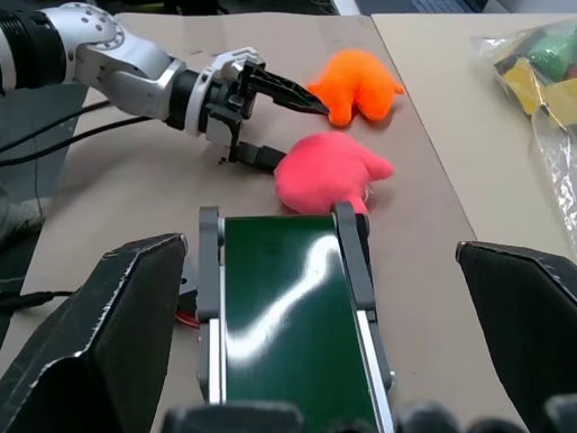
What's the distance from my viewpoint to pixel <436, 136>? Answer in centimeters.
48.5 centimeters.
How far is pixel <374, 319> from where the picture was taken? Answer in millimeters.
286 millimeters.
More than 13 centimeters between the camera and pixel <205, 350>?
Yes.
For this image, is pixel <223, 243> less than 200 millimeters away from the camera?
No.
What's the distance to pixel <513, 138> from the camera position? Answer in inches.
19.3 inches.
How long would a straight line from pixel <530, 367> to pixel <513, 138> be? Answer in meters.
0.480 meters.
